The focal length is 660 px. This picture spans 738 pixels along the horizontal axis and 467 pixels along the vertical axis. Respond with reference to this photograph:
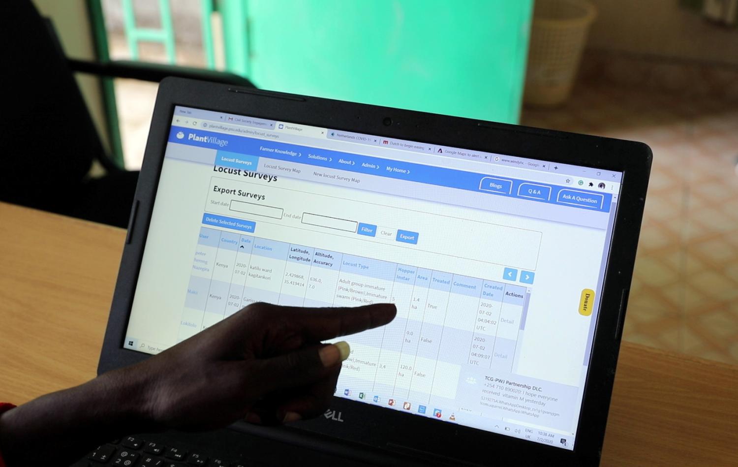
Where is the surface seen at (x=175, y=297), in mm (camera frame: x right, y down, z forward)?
(-195, 65, 666)

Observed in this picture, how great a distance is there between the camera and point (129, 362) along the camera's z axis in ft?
2.19

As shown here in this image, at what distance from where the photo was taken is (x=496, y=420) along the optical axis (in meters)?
0.60

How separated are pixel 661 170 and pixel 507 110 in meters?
0.86

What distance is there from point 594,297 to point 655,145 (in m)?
2.56

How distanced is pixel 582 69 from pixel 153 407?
3.33m

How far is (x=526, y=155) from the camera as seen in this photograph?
60cm

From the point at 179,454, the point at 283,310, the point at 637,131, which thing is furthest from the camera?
the point at 637,131

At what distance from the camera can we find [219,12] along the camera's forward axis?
229 cm

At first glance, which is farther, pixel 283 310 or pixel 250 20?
pixel 250 20

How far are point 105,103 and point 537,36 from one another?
1887mm

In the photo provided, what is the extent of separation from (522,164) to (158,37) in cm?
222

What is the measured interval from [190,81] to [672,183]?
95.3 inches

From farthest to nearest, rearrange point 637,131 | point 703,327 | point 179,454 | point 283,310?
point 637,131 > point 703,327 > point 179,454 > point 283,310

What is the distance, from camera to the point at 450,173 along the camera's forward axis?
62 cm

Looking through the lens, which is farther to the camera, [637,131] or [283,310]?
[637,131]

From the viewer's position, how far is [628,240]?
579 mm

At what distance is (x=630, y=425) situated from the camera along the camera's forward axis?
2.33 feet

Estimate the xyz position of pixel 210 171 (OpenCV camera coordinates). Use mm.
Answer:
(-161, -63, 669)

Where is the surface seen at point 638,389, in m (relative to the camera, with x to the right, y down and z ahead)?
(0.31, 0.18, 0.75)

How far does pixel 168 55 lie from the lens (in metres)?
2.59

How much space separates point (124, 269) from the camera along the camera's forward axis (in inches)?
26.5

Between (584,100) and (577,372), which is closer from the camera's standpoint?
(577,372)
